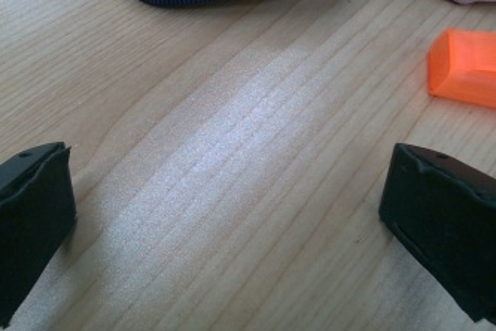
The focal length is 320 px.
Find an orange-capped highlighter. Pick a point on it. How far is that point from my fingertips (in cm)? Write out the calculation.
Where the fingertips would meet: pixel (235, 166), depth ≈ 11.2 cm
Orange-capped highlighter: pixel (475, 58), depth ≈ 10.4 cm
Forward = object depth − fingertip depth = 10.4 − 11.2 = -0.8 cm
Right of the fingertips ≈ 7.7 cm
Down from the fingertips ≈ -3.5 cm
Total distance = √(forward² + right² + down²) = √((-0.8)² + 7.7² + (-3.5)²) = 8.5 cm
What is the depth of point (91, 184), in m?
0.10
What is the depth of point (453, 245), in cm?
6.8
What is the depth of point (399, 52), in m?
0.12
